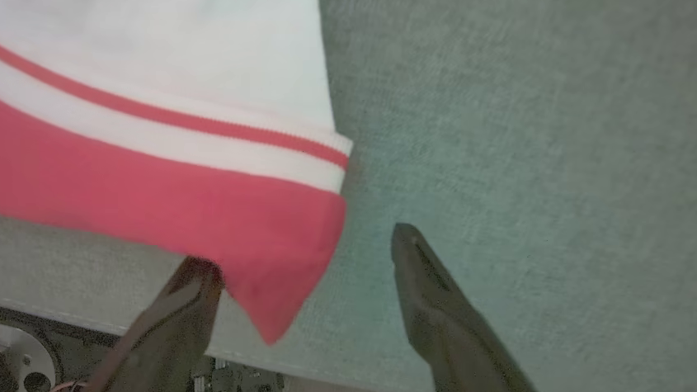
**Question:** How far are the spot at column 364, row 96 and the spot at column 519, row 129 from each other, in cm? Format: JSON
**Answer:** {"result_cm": 4.8}

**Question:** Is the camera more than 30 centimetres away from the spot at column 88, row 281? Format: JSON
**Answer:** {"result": false}

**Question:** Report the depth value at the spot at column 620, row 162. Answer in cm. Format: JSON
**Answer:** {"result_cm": 13.4}

